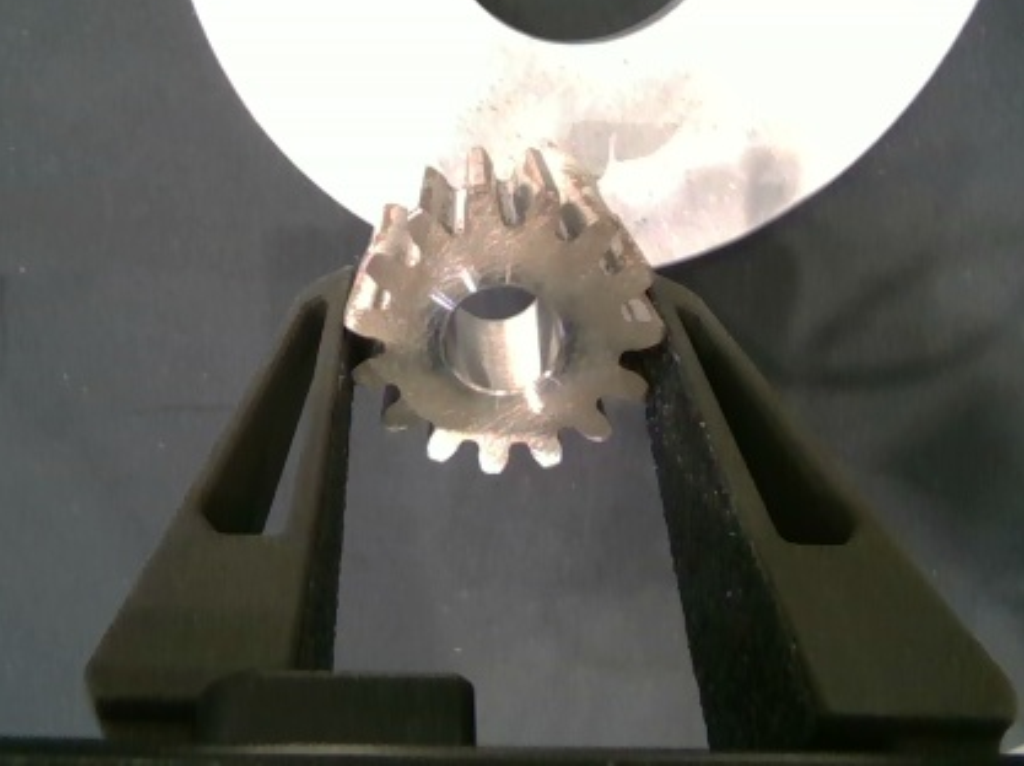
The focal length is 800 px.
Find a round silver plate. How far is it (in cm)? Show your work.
Pixel: (718, 106)
Opposite edges: (229, 73), (929, 73)
Size in pixels = 929 − 229 = 700 px
Physical size ≈ 12.9 cm
Depth = focal length × physical size ÷ size in pixels = 800 × 12.9 ÷ 700 = 14.7 cm
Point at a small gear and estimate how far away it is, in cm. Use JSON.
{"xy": [507, 254], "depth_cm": 10.0}
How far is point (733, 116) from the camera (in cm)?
14.9
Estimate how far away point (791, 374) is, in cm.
17.6
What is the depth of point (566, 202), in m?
0.10
